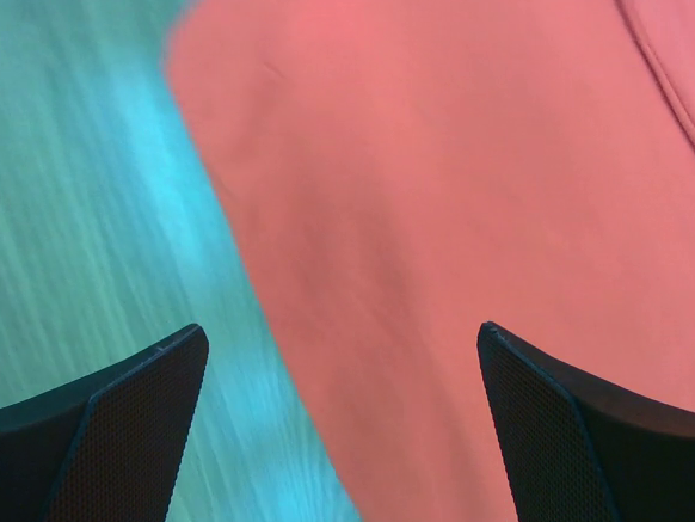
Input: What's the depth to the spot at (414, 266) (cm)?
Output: Somewhere near 24.6 centimetres.
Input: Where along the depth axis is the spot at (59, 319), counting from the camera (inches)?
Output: 9.9 inches from the camera.
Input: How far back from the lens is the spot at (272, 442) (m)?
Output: 0.245 metres or so.
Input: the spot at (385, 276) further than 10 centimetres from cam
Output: yes
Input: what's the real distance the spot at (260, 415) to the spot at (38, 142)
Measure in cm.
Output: Looks like 19.0 centimetres.
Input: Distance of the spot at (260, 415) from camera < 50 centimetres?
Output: yes
